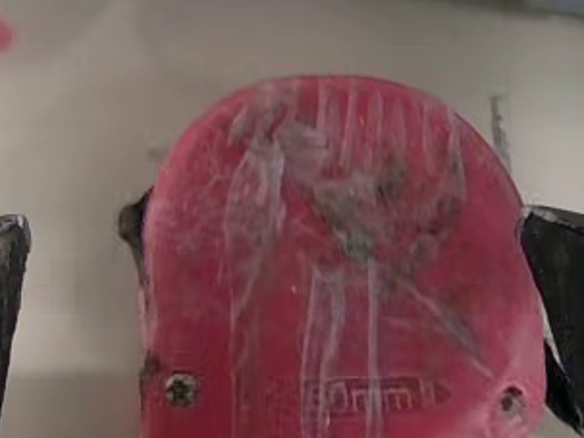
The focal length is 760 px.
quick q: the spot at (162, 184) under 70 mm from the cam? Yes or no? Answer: no
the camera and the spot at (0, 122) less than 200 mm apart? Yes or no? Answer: yes
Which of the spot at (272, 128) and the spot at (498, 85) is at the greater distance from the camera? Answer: the spot at (498, 85)
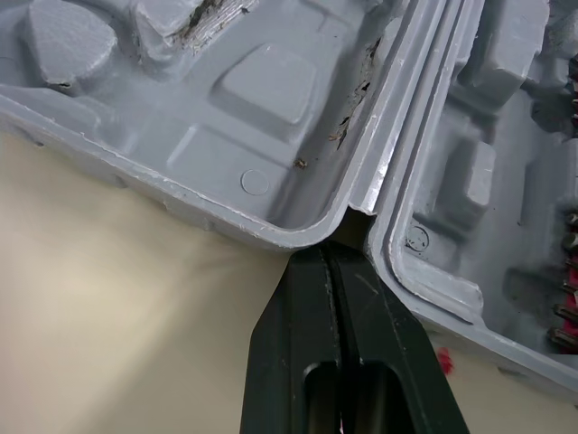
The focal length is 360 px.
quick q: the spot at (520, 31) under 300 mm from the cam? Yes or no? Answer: yes
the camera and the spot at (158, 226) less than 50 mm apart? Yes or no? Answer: no
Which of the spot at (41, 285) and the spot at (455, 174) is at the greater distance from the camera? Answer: the spot at (455, 174)
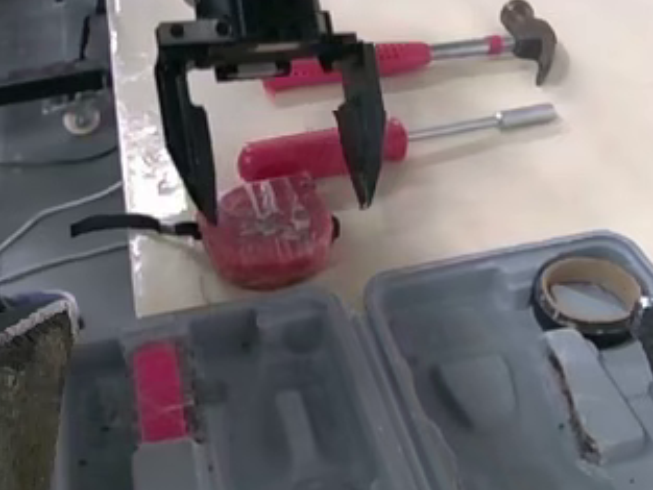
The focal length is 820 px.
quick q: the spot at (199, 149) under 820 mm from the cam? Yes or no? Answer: yes
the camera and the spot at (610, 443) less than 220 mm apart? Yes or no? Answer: no
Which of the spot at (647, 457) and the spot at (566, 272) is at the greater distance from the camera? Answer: the spot at (566, 272)
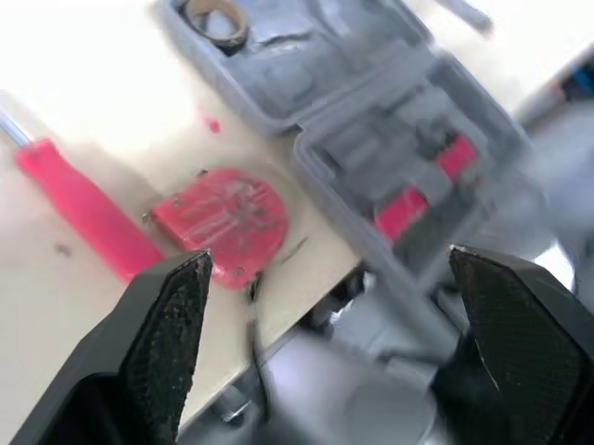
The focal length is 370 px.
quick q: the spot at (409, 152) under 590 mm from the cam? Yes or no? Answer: yes
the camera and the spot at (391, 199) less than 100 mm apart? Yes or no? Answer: no
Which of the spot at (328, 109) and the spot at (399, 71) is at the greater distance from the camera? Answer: the spot at (399, 71)
